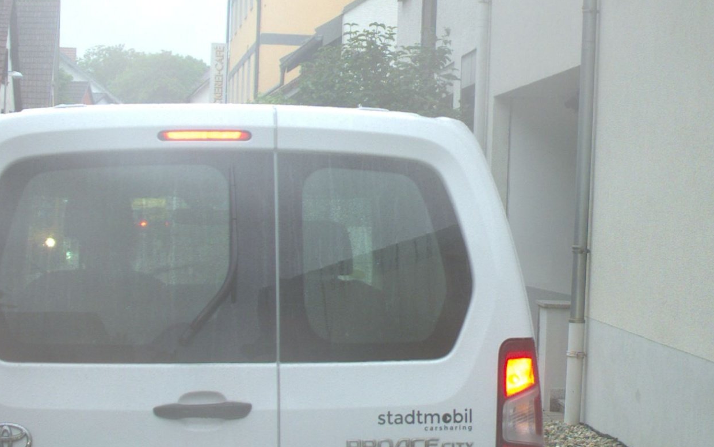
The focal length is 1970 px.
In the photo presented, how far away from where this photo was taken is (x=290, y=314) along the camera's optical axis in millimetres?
4977

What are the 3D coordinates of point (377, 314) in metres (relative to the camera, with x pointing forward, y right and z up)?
(5.06, 0.05, -0.23)

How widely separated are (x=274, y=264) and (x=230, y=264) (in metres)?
0.11

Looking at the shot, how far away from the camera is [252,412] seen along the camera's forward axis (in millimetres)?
4957

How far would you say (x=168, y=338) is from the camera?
16.4 feet

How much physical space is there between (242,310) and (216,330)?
8 centimetres

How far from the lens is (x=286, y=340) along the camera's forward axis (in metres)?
4.98

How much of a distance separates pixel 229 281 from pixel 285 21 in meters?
49.6

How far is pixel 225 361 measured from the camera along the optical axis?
497cm

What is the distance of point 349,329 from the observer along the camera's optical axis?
5.01 m

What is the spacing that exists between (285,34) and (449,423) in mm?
49583

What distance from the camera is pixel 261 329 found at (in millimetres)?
4962

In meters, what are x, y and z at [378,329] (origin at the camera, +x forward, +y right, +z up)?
(5.03, 0.06, -0.27)

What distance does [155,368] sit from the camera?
5.00 m

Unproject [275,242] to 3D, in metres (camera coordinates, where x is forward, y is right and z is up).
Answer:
(5.02, -0.21, -0.05)

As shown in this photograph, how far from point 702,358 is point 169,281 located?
20.6 feet

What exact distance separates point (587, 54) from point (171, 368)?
10422 millimetres

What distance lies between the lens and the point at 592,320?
13.8 metres
